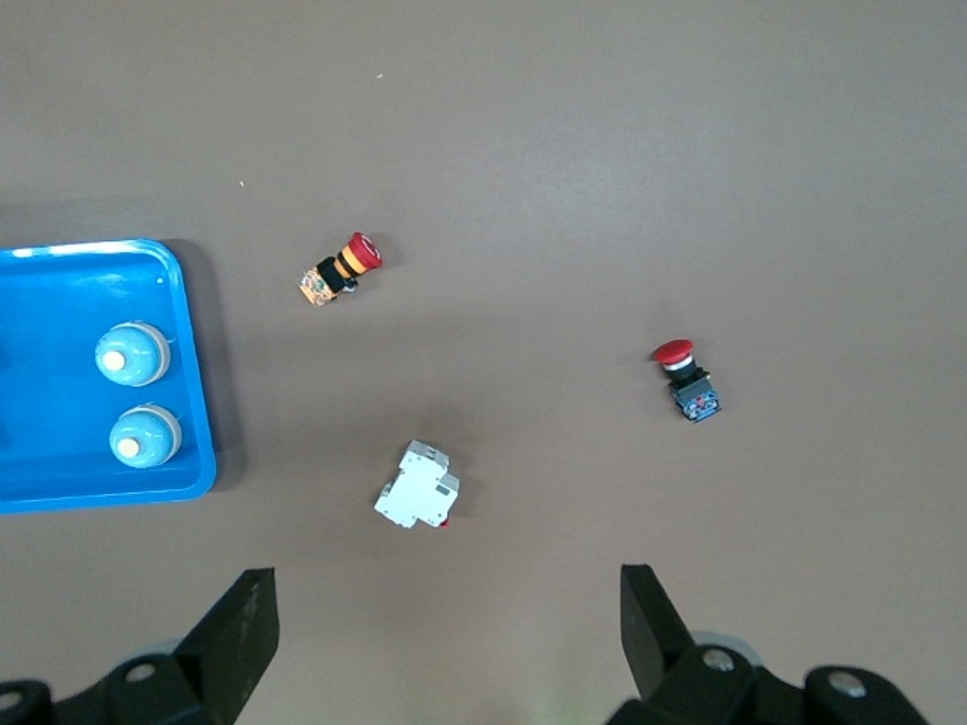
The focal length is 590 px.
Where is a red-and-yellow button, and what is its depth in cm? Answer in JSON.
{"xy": [337, 271], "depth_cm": 55.3}
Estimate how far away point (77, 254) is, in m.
0.55
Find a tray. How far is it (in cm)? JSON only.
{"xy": [59, 302], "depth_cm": 58.8}
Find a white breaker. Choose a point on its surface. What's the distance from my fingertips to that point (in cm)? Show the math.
Where the fingertips would meet: pixel (448, 577), depth ≈ 16.4 cm
White breaker: pixel (417, 488), depth ≈ 58.7 cm
Ahead = object depth - fingertip depth = 58.7 - 16.4 = 42.3 cm
Right of the fingertips ≈ -5.9 cm
Down from the fingertips ≈ 6.4 cm
Distance = sqrt(ahead^2 + right^2 + down^2) = sqrt(42.3^2 + (-5.9)^2 + 6.4^2) = 43.2 cm
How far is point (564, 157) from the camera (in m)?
0.55
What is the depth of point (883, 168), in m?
0.55
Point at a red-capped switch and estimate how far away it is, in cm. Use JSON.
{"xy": [688, 381], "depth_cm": 57.4}
